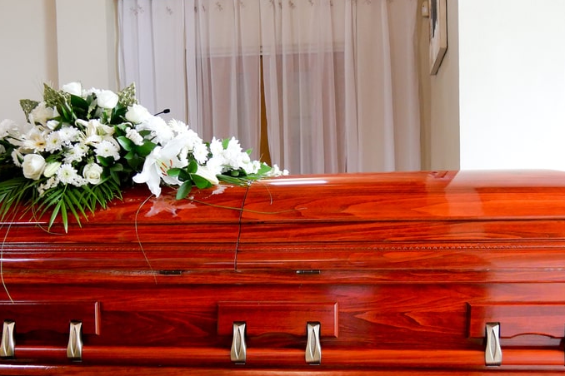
To fit around the white flower in foreground @ column 159, row 169, the fingers should spread 0.4 feet.
